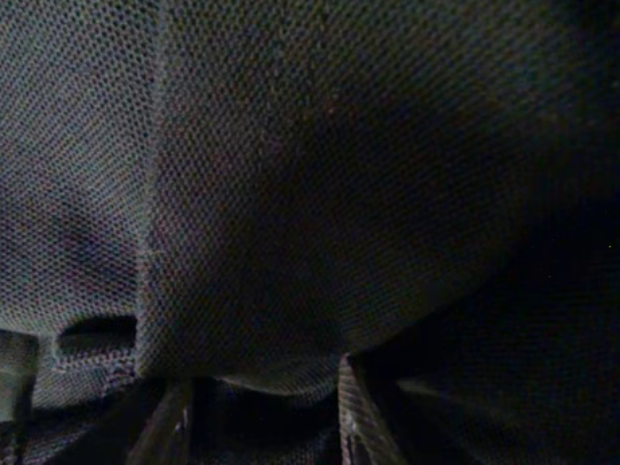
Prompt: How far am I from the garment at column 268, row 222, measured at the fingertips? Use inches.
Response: 1.5 inches

